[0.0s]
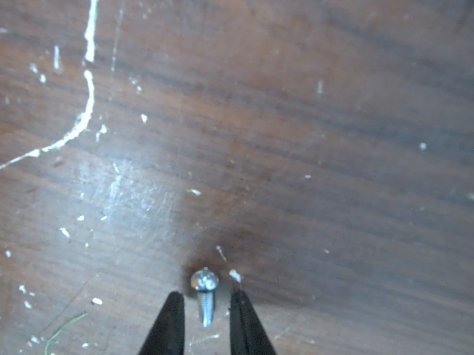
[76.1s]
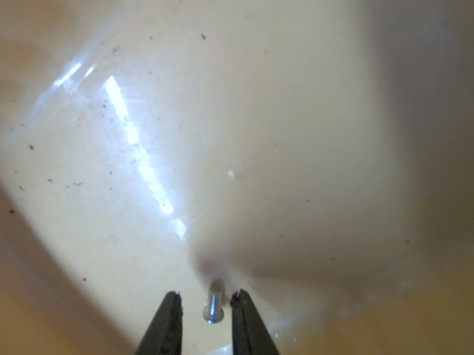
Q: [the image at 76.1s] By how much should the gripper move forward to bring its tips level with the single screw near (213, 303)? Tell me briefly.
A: 0.012 metres or so.
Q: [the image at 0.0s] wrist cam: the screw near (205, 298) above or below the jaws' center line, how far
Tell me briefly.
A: Go 0.002 metres up.
